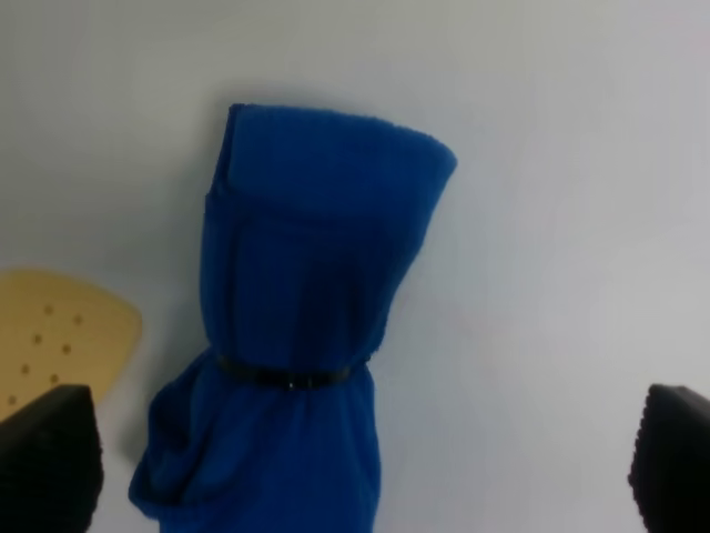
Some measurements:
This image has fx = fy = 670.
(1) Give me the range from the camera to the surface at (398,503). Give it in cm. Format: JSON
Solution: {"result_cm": 24.8}
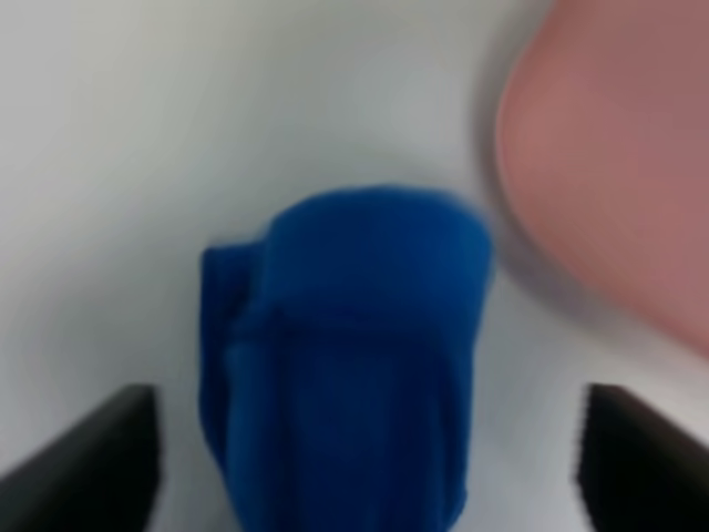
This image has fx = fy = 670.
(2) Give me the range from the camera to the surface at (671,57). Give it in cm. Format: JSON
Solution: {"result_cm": 21.9}
